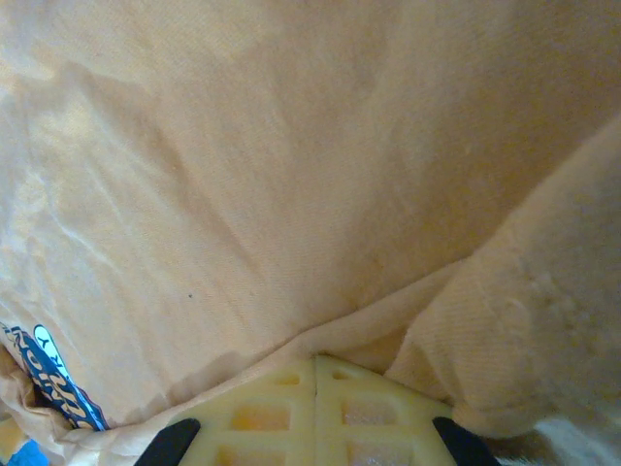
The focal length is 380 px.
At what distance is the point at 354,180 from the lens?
0.068 m

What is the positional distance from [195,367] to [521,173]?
0.121 m

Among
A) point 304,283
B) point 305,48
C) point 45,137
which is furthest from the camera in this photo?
point 45,137

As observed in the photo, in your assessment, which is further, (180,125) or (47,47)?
(47,47)

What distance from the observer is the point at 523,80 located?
0.049 m

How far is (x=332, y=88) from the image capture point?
0.210 ft

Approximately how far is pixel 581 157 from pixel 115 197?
122mm

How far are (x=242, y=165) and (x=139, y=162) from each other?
0.132ft

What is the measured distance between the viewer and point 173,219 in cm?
10.7

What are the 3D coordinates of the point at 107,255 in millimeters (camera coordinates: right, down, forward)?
(-77, 8, 142)

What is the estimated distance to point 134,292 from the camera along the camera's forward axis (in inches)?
5.55

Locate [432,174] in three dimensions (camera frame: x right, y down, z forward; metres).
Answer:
(0.019, -0.009, 0.060)

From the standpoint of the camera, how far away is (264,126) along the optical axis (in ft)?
0.248

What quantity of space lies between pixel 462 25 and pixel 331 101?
0.076ft

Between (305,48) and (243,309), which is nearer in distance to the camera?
(305,48)

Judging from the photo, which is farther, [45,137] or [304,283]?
[45,137]

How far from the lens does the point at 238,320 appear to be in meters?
0.108

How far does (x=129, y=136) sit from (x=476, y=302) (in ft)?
0.314

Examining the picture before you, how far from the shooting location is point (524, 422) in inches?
2.50

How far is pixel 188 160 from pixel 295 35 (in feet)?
0.141

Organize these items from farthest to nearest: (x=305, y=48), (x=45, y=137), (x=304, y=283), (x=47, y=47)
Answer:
(x=45, y=137), (x=47, y=47), (x=304, y=283), (x=305, y=48)

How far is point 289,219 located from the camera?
8.1cm

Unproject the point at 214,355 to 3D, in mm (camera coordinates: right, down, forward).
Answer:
(-32, 40, 124)
